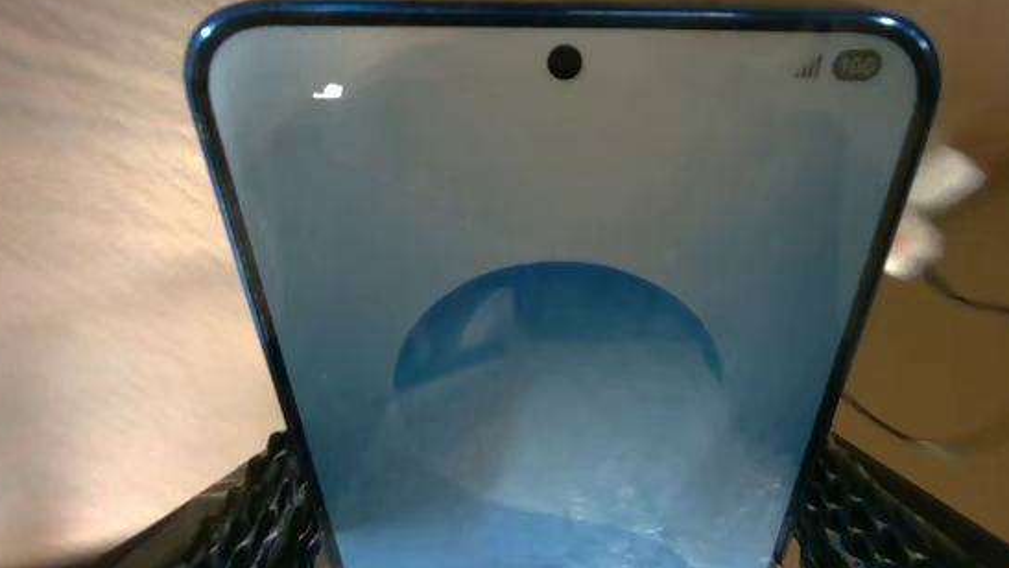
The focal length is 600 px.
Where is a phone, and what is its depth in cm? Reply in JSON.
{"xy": [559, 196], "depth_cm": 6.6}
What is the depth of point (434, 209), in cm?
6.6
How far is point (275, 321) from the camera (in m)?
0.074
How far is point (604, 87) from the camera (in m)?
0.061
